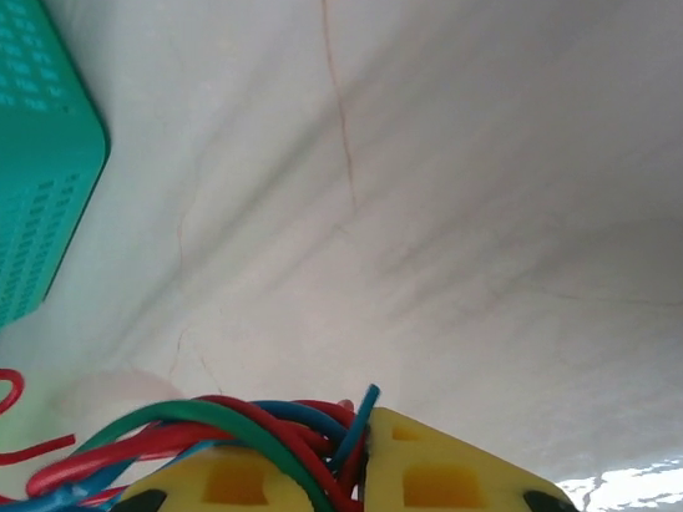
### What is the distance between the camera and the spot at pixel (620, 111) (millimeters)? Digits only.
104

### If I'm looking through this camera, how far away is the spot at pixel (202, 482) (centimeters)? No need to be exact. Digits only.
7

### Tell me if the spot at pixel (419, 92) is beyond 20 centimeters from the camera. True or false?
False.

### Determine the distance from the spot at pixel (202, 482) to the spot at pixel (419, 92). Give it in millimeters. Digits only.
108

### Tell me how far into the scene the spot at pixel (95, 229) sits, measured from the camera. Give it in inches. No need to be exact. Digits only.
11

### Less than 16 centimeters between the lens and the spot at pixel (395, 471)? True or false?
True.

